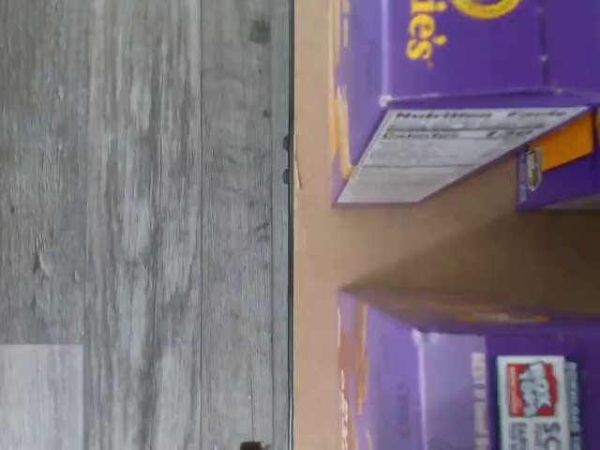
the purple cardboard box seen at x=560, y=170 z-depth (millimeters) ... 258
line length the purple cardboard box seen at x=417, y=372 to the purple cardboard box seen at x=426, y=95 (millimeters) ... 54
